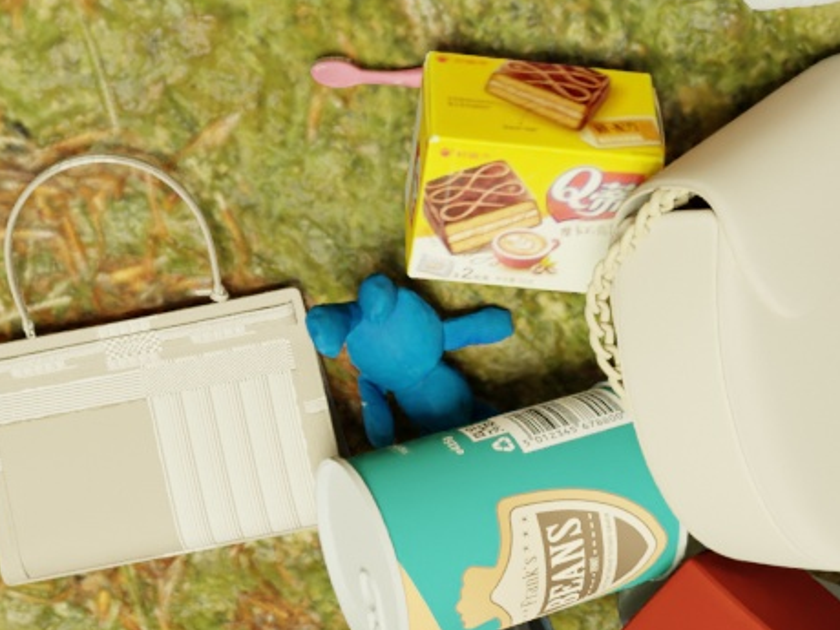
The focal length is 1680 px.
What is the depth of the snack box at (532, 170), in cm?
75.7
